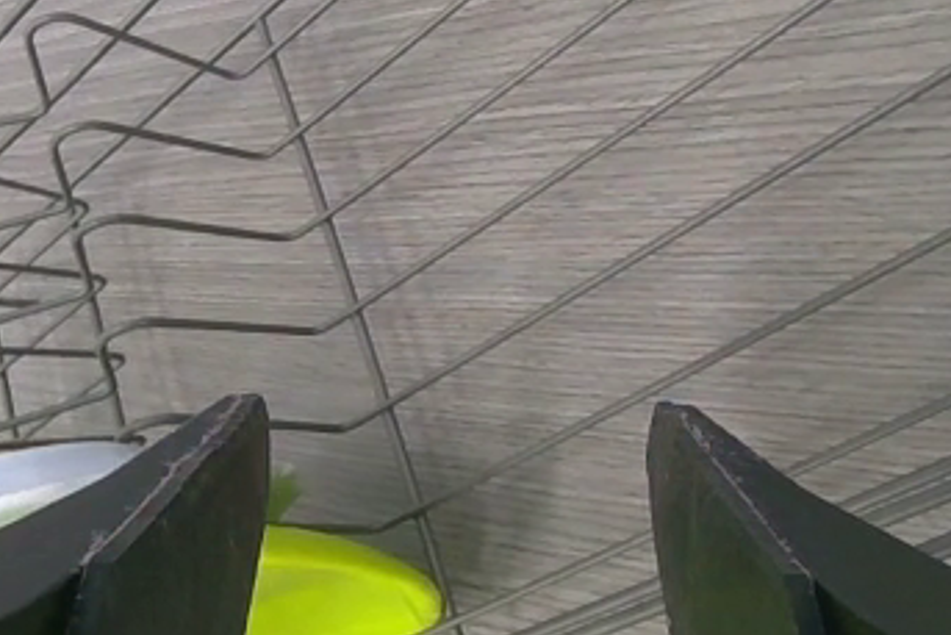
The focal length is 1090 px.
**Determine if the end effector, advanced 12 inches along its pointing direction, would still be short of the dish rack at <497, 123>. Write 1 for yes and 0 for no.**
0

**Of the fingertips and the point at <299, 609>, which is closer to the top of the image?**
The fingertips are nearer the top of the image than the point at <299, 609>.

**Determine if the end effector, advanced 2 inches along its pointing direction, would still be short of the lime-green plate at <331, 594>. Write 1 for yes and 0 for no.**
0

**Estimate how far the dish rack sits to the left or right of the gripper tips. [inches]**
Roughly 0.4 inches right.

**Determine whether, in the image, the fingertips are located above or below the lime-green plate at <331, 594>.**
The fingertips appear above the lime-green plate at <331, 594> in the image.

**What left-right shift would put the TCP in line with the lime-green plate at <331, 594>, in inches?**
Maybe 1.2 inches left.

